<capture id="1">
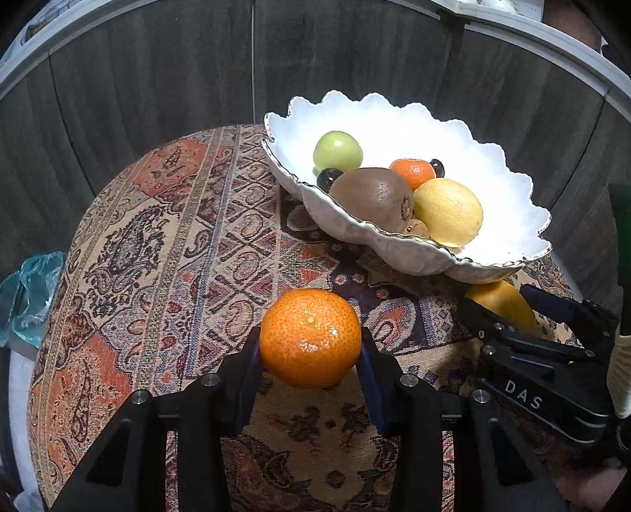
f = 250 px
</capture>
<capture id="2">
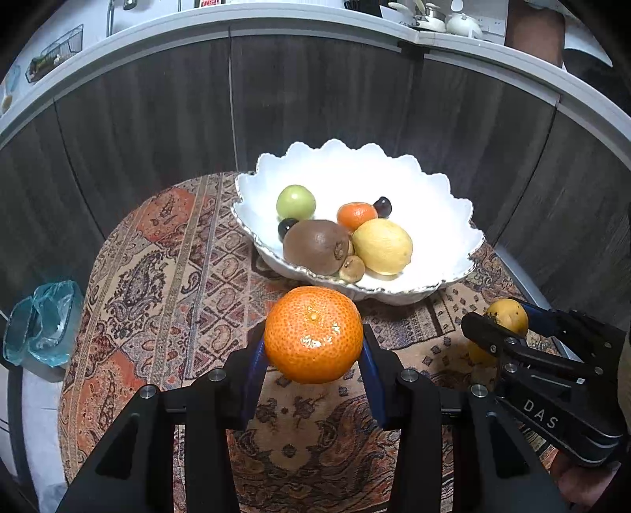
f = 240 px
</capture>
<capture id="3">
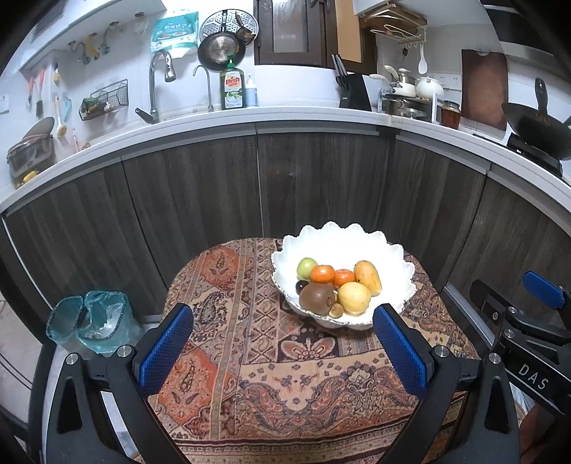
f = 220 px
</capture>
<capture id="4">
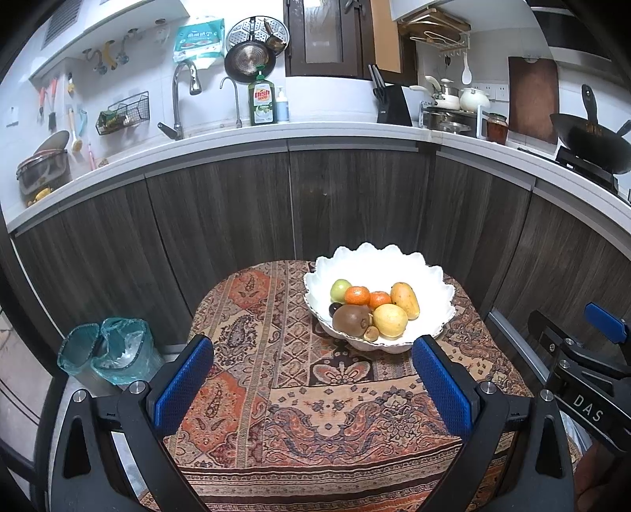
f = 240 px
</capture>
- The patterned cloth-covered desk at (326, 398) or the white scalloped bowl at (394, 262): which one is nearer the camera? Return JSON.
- {"result": "patterned cloth-covered desk"}
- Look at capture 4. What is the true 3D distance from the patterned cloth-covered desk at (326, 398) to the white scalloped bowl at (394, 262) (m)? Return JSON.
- {"result_m": 0.333}
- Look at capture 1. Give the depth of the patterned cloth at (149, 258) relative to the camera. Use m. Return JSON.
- {"result_m": 0.168}
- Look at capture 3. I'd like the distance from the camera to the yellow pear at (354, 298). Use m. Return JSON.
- {"result_m": 0.351}
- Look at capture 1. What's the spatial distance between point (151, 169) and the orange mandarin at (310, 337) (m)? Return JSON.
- {"result_m": 0.294}
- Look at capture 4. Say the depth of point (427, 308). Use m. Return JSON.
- {"result_m": 0.429}
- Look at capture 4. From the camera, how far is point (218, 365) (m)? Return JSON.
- {"result_m": 0.357}
